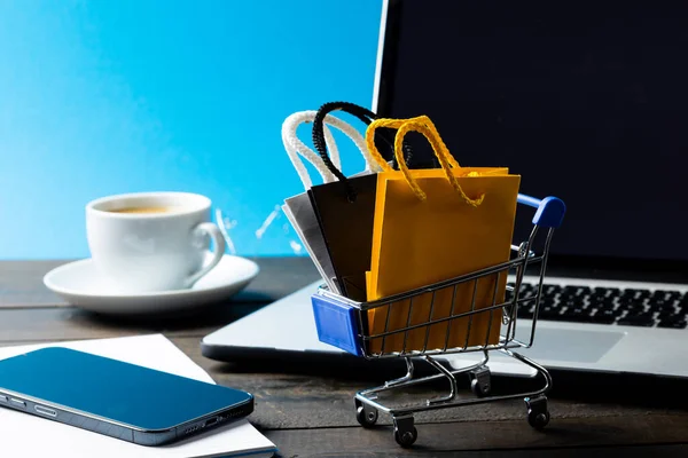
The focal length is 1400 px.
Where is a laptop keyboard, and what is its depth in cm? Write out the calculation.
Position in the image: (607, 306)
Endpoints: (522, 303), (687, 310)
Span in the image = √((687 - 522)² + (310 - 303)²) = 165 px
Actual span ≈ 10.3 cm
Depth = focal length × actual span / span in the image = 1400 × 10.3 / 165 = 87.4 cm
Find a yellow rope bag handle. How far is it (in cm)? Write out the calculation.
Position in the image: (434, 142)
Endpoints: (373, 120), (483, 198)
Span in the image = √((483 - 373)² + (198 - 120)²) = 135 px
Actual span ≈ 6.5 cm
Depth = focal length × actual span / span in the image = 1400 × 6.5 / 135 = 67.4 cm
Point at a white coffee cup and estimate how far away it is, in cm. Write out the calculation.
Position in the image: (151, 241)
Endpoints: (88, 239), (224, 242)
Span in the image = √((224 - 88)² + (242 - 239)²) = 136 px
Actual span ≈ 9.1 cm
Depth = focal length × actual span / span in the image = 1400 × 9.1 / 136 = 93.7 cm
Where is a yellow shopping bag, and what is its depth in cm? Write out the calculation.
Position in the image: (437, 245)
Endpoints: (430, 121), (435, 348)
Span in the image = √((435 - 430)² + (348 - 121)²) = 227 px
Actual span ≈ 11.0 cm
Depth = focal length × actual span / span in the image = 1400 × 11.0 / 227 = 67.8 cm
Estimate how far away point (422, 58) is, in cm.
103.4
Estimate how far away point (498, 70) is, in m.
1.03
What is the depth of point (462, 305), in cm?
69.2
